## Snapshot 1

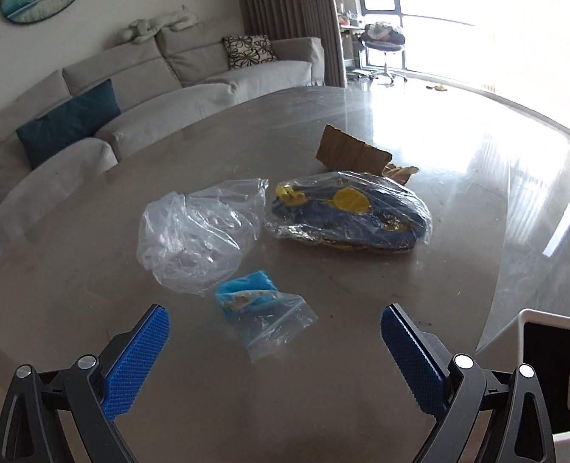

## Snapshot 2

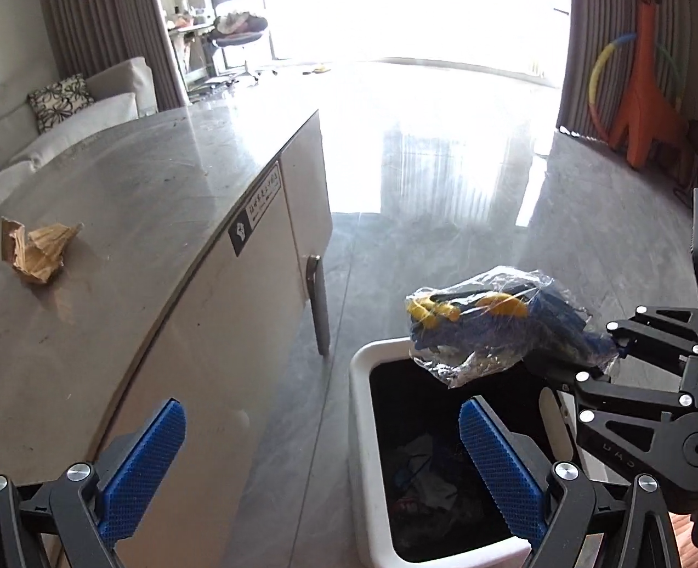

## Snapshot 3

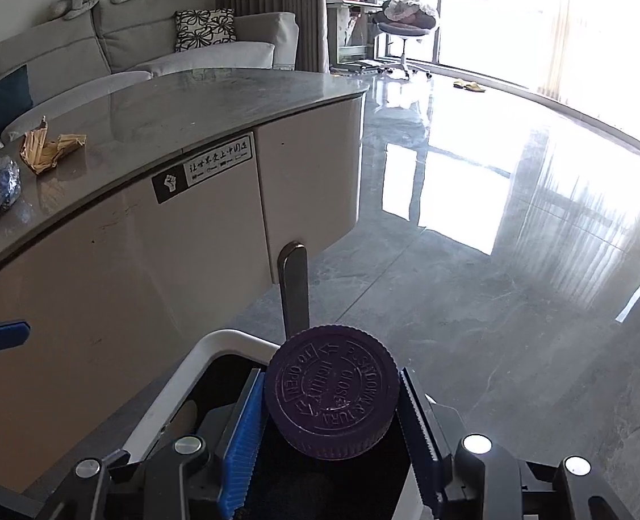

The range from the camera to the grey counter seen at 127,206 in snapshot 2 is 25.2 centimetres.
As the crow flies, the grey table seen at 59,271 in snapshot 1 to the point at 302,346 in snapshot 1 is 32.0 centimetres.
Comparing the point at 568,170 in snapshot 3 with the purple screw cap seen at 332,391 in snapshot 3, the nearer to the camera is the purple screw cap seen at 332,391 in snapshot 3.
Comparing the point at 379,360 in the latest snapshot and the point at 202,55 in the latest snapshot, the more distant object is the point at 202,55 in the latest snapshot.
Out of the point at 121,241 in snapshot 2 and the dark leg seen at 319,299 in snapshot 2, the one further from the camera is the dark leg seen at 319,299 in snapshot 2.
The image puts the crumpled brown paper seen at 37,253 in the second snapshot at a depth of 20.3 centimetres.
